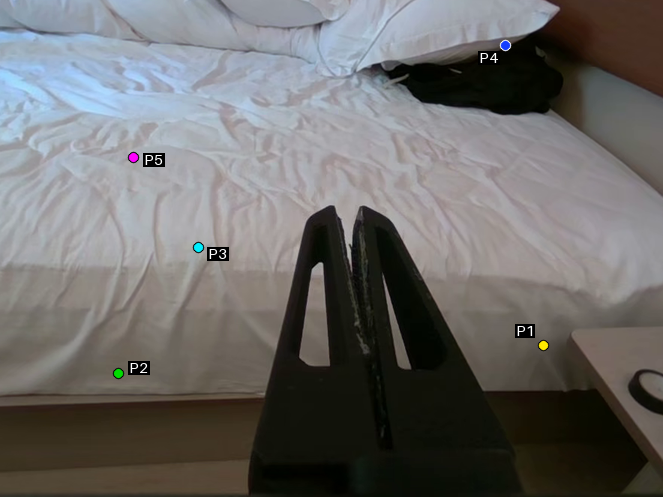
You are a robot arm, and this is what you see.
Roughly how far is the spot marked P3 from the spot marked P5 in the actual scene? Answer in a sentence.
As the crow flies, the spot marked P3 to the spot marked P5 is 0.267 meters.
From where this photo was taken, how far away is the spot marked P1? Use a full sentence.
The distance from the camera to the spot marked P1 comes out to 0.775 meters.
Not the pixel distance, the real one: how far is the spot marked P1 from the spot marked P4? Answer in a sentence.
The segment joining the spot marked P1 and the spot marked P4 has a length of 0.839 meters.
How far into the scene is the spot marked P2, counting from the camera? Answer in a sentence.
The camera is separated from the spot marked P2 by 0.691 meters.
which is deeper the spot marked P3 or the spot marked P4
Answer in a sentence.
Between the spot marked P4 and the spot marked P3, the one that lies farther from the camera is the spot marked P4.
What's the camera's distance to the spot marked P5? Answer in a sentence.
The spot marked P5 has a depth from the camera of 0.807 meters.
